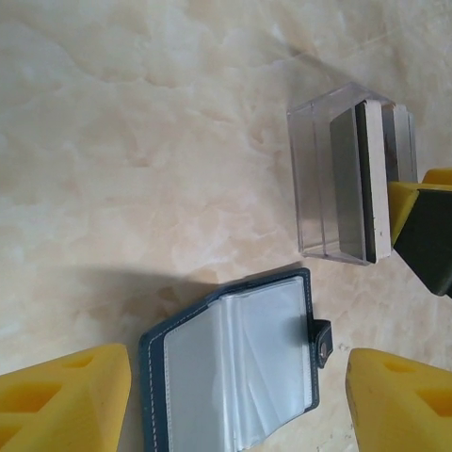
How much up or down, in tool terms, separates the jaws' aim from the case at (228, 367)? Down 0.094 metres
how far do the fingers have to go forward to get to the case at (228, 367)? 0.088 metres
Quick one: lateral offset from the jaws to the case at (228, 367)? Left 0.006 metres
